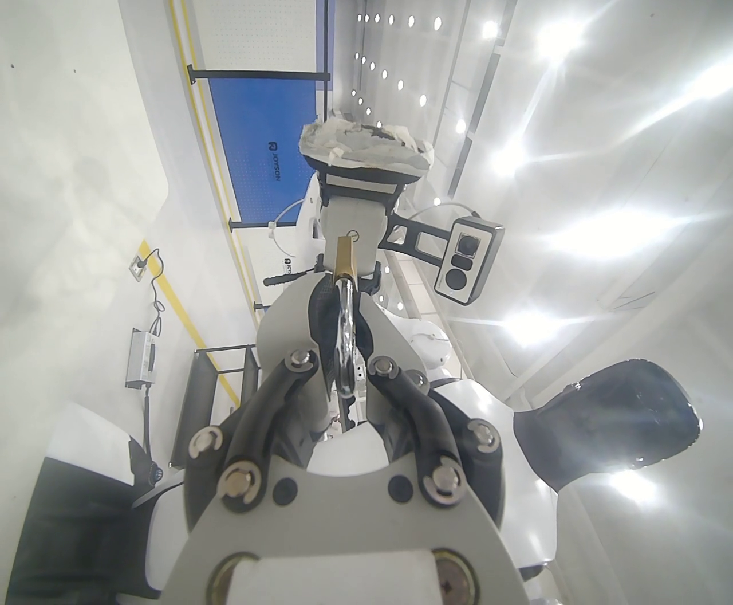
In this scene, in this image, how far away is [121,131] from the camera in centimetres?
36.8

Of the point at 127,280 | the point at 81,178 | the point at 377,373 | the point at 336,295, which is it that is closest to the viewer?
the point at 377,373

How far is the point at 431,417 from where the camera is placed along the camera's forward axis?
0.074 m

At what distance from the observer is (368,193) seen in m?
0.201

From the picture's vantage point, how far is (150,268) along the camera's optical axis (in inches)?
60.33

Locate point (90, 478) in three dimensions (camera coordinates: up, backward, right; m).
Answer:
(-0.409, -0.581, -0.616)

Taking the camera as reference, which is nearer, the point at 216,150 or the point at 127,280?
the point at 127,280

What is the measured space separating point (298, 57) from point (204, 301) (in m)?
2.207

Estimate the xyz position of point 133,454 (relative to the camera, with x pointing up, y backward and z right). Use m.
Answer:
(-0.436, -0.743, -0.637)

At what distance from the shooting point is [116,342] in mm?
1178

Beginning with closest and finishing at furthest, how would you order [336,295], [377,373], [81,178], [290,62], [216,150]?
[377,373] < [336,295] < [81,178] < [290,62] < [216,150]

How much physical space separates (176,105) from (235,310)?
6.873 feet

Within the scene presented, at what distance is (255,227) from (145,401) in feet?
8.304

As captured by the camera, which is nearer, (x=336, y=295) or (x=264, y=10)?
(x=336, y=295)

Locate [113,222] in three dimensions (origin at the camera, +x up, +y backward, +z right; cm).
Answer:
(10.9, -35.8, -33.2)

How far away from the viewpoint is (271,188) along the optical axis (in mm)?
3040

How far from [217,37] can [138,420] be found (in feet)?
9.153

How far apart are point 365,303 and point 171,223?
221.8 centimetres

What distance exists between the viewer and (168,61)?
6.158ft

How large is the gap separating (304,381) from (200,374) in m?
2.326

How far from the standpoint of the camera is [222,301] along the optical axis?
2877mm

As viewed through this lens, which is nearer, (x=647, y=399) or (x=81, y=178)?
(x=81, y=178)

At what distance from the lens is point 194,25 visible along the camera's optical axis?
6.365 feet
